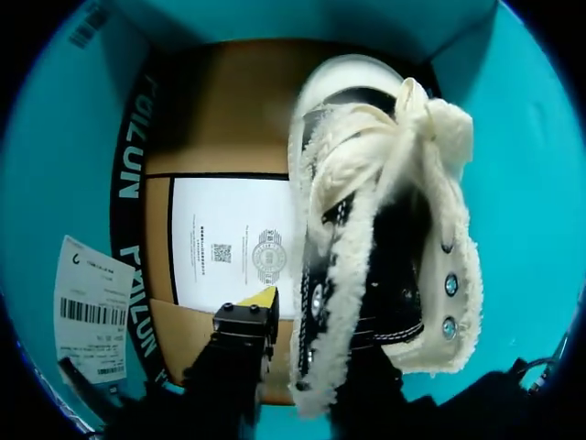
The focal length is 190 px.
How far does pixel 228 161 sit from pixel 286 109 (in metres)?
0.060

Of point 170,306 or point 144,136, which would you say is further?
point 170,306

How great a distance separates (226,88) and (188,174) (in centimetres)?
8.0

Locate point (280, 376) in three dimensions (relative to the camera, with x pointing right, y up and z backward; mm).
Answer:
(-14, -157, -144)

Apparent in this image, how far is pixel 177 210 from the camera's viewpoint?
0.136 metres

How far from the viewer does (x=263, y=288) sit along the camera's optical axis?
5.57 inches

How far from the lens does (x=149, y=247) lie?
13.6 centimetres

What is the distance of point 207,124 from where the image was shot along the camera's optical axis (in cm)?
13.1

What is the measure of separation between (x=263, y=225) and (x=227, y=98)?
0.109m

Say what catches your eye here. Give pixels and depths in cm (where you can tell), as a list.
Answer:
- black printed strip (127,210)
- white printed sheet (229,248): 13.9 cm
- white paper sticker (91,312)

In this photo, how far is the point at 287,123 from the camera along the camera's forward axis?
0.434 ft

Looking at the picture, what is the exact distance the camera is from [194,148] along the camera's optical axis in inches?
5.22

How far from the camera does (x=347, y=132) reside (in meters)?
0.058

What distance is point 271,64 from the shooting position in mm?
128

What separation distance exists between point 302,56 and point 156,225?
197mm

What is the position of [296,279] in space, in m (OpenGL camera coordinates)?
(0.001, -0.044, -0.136)
